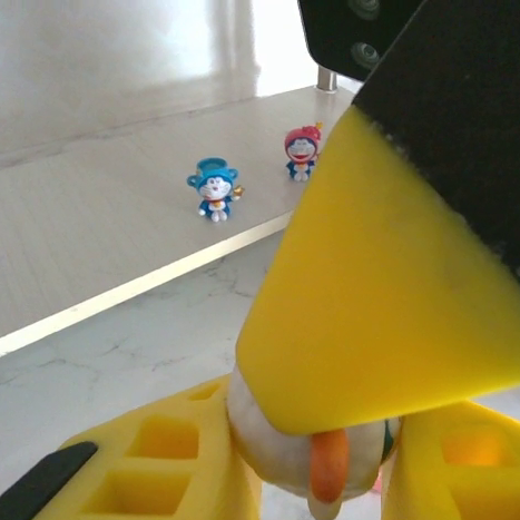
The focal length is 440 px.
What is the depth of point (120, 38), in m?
0.524
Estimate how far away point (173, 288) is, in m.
0.382
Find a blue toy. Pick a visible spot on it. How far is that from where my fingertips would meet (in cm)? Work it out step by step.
Where the fingertips would meet: pixel (321, 401), depth ≈ 9.5 cm
Blue toy: pixel (213, 180), depth ≈ 32.4 cm
Ahead = object depth - fingertip depth = 32.4 - 9.5 = 22.9 cm
Right of the fingertips ≈ -7.8 cm
Down from the fingertips ≈ -9.3 cm
Total distance = sqrt(ahead^2 + right^2 + down^2) = sqrt(22.9^2 + (-7.8)^2 + (-9.3)^2) = 25.9 cm
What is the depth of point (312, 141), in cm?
37.6
